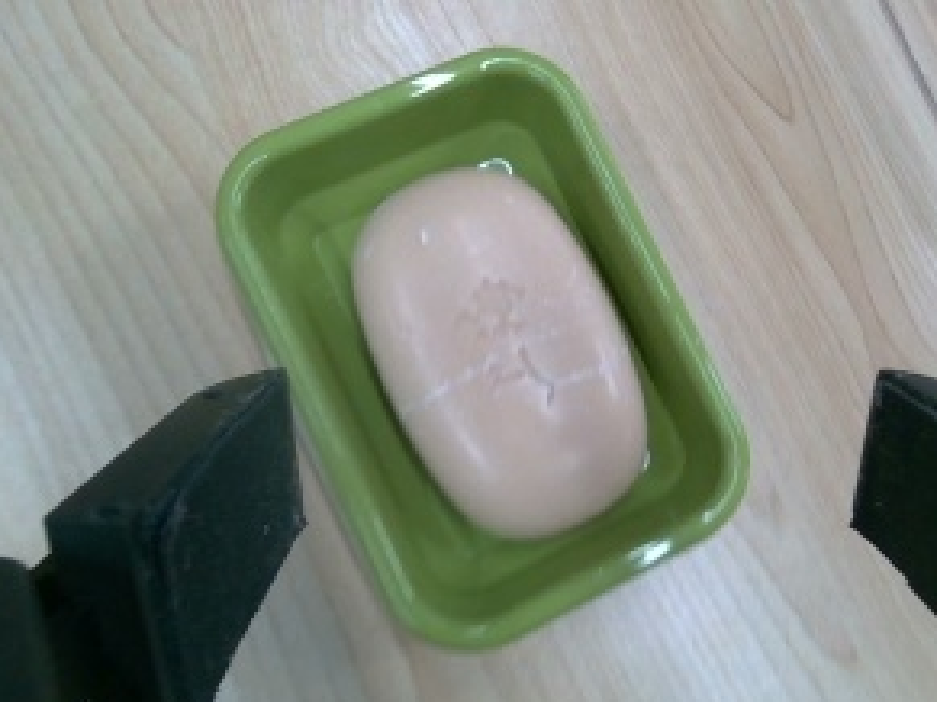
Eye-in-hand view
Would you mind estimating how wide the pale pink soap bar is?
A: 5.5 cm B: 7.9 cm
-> A: 5.5 cm
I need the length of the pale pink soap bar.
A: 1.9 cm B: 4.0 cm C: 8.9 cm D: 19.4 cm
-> C: 8.9 cm
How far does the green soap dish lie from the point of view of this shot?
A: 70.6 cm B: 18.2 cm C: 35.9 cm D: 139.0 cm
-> B: 18.2 cm
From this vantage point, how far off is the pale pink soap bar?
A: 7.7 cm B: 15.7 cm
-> B: 15.7 cm
